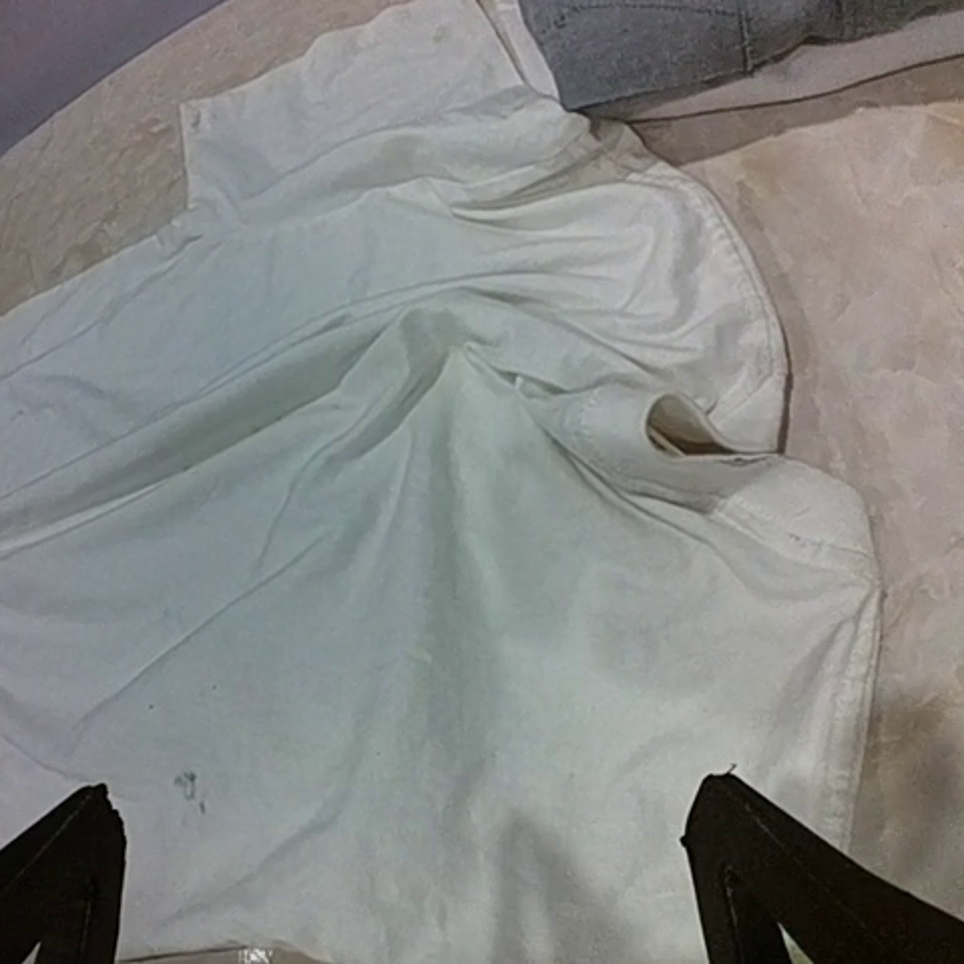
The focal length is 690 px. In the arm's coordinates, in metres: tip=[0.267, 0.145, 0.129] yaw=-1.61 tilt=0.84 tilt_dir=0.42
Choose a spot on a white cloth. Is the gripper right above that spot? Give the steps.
White cloth: pixel (290, 533)
Where the gripper would land: (574, 751)
Gap right in the picture ≈ -0.103 m
Gap up in the picture ≈ 0.081 m
Picture right, in the arm's axes = (cos(yaw), sin(yaw)) = (cos(-1.61), sin(-1.61)) = (-0.039, -0.999)
Picture up, in the arm's axes = (-sin(yaw), cos(yaw)) = (0.999, -0.039)
Move = gap right · picture right + gap up · picture up = -0.103 · (-0.039, -0.999) + 0.081 · (0.999, -0.039) = (0.085, 0.100) m
Target = tip + move = (0.267, 0.145) + (0.085, 0.100) = (0.352, 0.245) m
Distance to move = √(0.085² + 0.100²) = 0.131 m
Lined up (within 0.02 m)? 0.131 ≥ 0.02, so no
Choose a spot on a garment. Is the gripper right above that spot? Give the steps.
Garment: pixel (621, 55)
Where the gripper would land: (574, 751)
Gap right in the picture ≈ 0.053 m
Gap up in the picture ≈ 0.213 m
Picture right, in the arm's axes = (cos(yaw), sin(yaw)) = (cos(-1.61), sin(-1.61)) = (-0.039, -0.999)
Picture up, in the arm's axes = (-sin(yaw), cos(yaw)) = (0.999, -0.039)
Move = gap right · picture right + gap up · picture up = 0.053 · (-0.039, -0.999) + 0.213 · (0.999, -0.039) = (0.211, -0.061) m
Target = tip + move = (0.267, 0.145) + (0.211, -0.061) = (0.478, 0.084) m
Distance to move = √(0.211² + (-0.061)²) = 0.220 m
Lined up (within 0.02 m)? 0.220 ≥ 0.02, so no
